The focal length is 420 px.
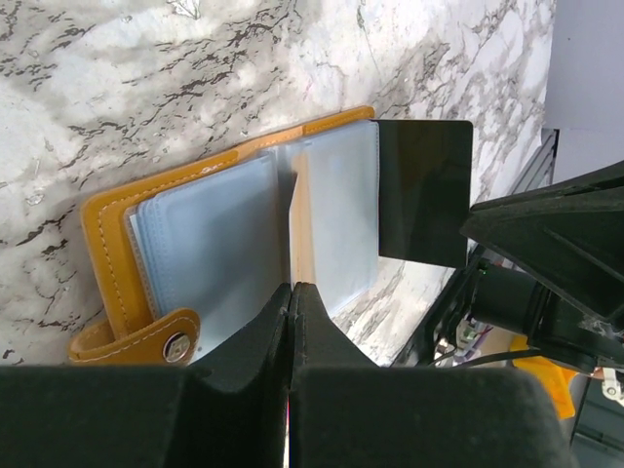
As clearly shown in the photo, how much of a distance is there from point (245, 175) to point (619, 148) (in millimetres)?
606

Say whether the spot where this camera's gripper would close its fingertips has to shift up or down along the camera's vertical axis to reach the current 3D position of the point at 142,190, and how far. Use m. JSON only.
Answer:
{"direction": "up", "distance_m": 0.034}

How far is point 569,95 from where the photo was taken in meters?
0.55

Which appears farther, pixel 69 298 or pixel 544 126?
pixel 544 126

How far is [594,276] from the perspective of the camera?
196 millimetres

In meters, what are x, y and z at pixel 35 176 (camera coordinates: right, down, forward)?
(-0.072, -0.015, 0.110)

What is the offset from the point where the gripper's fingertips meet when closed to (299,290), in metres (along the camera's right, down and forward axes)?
(0.002, -0.003, -0.015)

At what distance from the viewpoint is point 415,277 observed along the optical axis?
33.1cm

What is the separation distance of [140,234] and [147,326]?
0.102ft

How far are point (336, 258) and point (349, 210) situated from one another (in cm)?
2.5

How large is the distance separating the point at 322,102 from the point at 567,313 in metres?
0.30

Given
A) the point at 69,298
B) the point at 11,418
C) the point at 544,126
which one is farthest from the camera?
the point at 544,126

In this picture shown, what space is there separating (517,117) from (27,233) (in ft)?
1.55

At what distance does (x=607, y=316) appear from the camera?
0.19 meters

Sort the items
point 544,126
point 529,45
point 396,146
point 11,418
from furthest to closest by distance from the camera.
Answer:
point 544,126 → point 529,45 → point 396,146 → point 11,418

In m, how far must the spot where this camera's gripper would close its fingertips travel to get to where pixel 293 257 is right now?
0.03

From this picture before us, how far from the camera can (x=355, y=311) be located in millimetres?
265

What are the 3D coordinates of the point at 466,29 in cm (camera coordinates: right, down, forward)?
(11.0, -14.5, 30.0)

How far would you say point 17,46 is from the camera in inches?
3.97

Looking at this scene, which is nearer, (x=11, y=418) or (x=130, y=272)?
(x=11, y=418)

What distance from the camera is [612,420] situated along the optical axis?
2137 mm

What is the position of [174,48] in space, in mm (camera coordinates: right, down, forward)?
(-43, -58, 132)

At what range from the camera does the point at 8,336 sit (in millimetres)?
113

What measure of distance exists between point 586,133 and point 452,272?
34.8 centimetres

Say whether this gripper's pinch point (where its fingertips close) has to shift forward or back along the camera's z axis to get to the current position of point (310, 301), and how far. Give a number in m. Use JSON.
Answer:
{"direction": "back", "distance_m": 0.029}

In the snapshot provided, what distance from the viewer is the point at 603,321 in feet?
0.64

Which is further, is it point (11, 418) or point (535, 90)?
point (535, 90)
